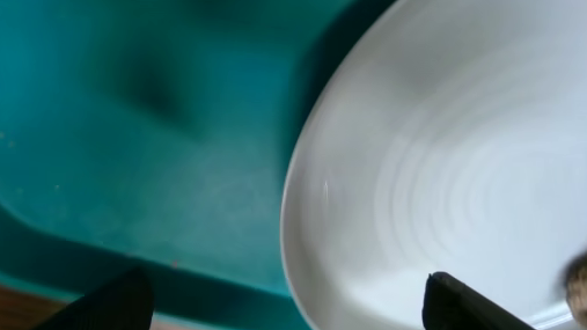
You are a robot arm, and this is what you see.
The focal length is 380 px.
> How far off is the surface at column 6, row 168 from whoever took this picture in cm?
about 12.8 cm
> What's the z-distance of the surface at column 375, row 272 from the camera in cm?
about 15.4 cm
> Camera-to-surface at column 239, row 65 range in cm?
about 11.6 cm
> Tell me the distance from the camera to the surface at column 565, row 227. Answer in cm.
about 15.0 cm
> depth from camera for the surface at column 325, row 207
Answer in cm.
about 13.6 cm
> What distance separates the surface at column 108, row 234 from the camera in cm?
about 14.3 cm
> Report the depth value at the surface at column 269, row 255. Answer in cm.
about 15.2 cm
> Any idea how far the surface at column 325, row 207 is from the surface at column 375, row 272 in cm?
about 4.0 cm
